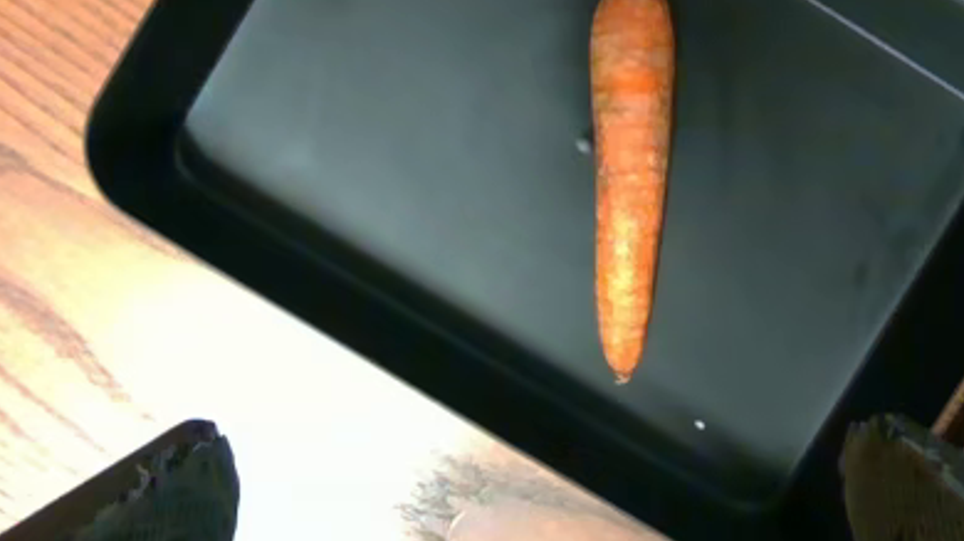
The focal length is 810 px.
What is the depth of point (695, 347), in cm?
28.2
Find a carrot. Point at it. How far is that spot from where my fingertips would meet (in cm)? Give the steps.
Where the fingertips would meet: pixel (526, 460), depth ≈ 9.5 cm
Carrot: pixel (631, 176), depth ≈ 25.6 cm
Forward = object depth − fingertip depth = 25.6 − 9.5 = 16.1 cm
Right of the fingertips ≈ 3.2 cm
Down from the fingertips ≈ -3.4 cm
Straight-line distance = √(forward² + right² + down²) = √(16.1² + 3.2² + (-3.4)²) = 16.8 cm
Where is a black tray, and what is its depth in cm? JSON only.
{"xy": [357, 53], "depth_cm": 27.6}
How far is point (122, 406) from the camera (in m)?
0.283
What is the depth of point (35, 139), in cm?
27.9
